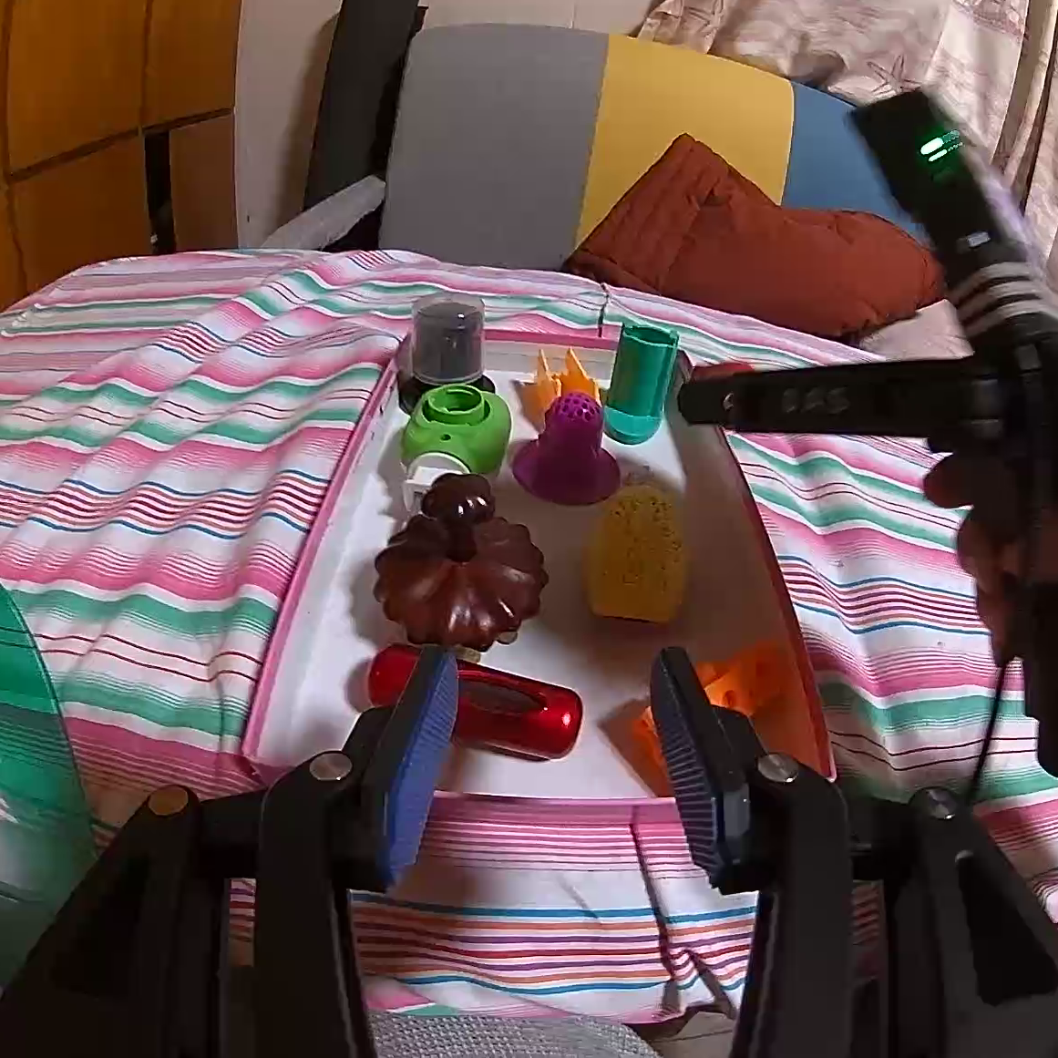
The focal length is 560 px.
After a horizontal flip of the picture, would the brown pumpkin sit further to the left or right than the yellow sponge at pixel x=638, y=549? right
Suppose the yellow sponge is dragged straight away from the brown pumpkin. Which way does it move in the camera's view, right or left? right
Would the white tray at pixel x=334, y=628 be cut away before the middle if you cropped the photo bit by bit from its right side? no
